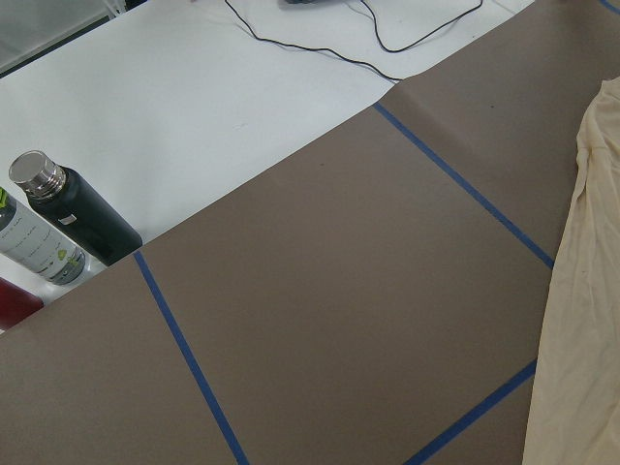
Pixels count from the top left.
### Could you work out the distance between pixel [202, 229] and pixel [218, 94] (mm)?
381

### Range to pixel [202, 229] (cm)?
60.7

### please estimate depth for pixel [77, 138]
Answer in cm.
87.4

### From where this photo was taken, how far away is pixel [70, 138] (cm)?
87.7

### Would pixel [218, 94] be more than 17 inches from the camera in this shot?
yes

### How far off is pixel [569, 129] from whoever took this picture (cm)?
60.0

